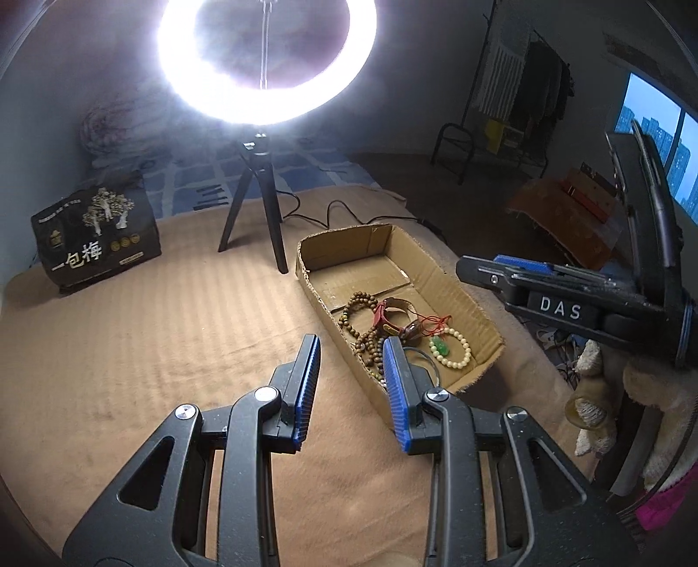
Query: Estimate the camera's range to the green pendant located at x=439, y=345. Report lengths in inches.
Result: Estimated at 13 in.
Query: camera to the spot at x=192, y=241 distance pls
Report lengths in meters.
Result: 0.42 m, roughly.
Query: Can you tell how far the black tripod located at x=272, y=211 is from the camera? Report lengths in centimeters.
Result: Looks like 37 cm.
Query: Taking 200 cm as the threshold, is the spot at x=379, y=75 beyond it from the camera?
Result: no
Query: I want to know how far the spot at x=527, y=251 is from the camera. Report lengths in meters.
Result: The camera is 1.25 m from the spot at x=527, y=251.
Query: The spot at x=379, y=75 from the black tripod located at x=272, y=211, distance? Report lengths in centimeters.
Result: Estimated: 164 cm.
